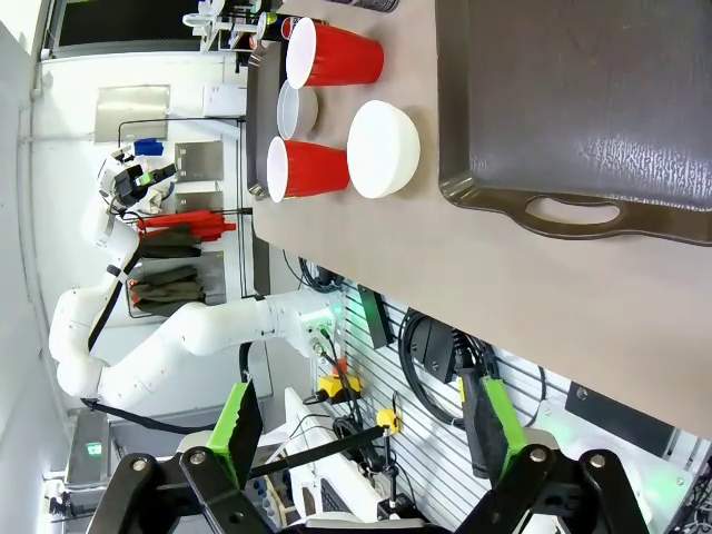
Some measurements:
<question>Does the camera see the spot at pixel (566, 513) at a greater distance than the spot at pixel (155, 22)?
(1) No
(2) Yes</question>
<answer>(1)</answer>
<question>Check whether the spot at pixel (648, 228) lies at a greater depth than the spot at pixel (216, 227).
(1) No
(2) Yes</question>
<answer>(1)</answer>
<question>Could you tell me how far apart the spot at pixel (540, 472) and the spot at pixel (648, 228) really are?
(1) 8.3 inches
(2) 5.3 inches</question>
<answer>(1)</answer>
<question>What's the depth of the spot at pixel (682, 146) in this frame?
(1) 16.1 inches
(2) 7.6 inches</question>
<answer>(2)</answer>
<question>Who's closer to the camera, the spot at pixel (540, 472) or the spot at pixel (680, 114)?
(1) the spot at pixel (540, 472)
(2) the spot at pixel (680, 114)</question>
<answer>(1)</answer>
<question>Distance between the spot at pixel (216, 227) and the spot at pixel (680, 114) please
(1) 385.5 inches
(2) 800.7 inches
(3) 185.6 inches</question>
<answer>(3)</answer>
